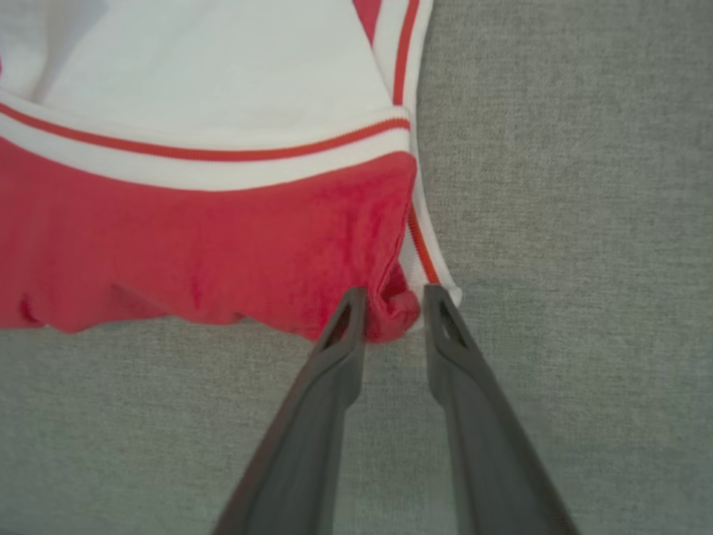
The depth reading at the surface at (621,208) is 115 mm.
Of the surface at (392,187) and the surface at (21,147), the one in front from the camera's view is the surface at (392,187).
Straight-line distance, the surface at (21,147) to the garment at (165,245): 68 mm.
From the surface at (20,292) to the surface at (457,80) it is 172 mm.
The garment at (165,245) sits 128 mm from the camera.
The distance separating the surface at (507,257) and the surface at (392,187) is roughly 47 mm.
